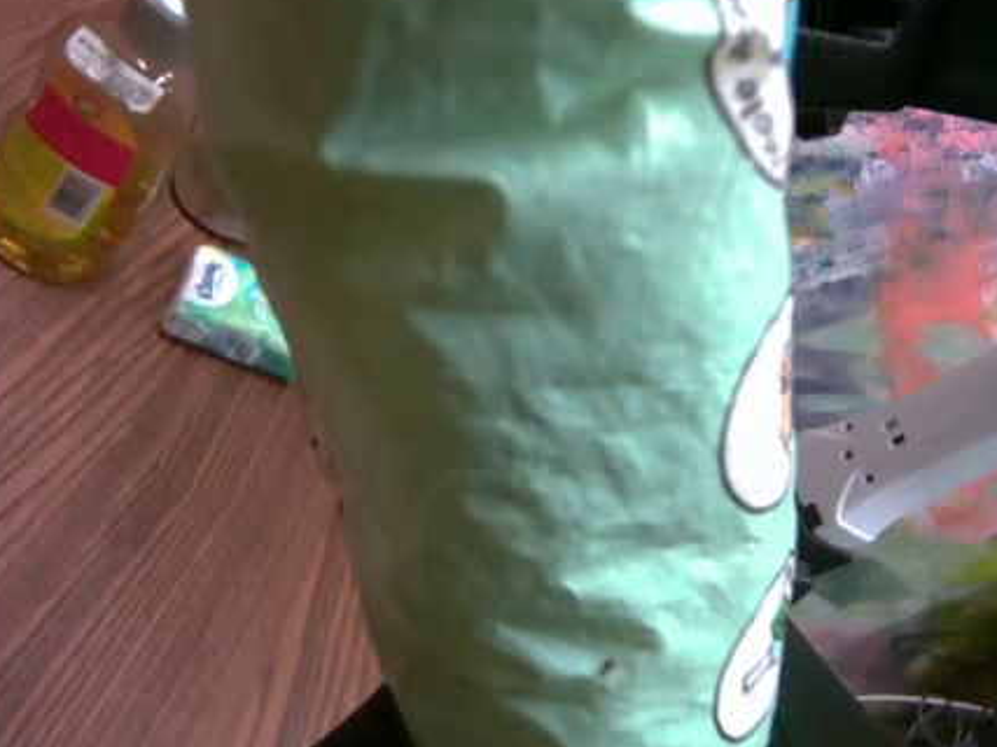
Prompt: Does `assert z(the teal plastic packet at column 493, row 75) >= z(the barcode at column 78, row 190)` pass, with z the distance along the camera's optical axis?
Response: No.

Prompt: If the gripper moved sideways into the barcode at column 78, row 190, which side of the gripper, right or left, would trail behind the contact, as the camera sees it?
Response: Right.

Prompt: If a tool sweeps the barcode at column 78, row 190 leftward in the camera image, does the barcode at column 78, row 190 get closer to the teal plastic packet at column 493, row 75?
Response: No.

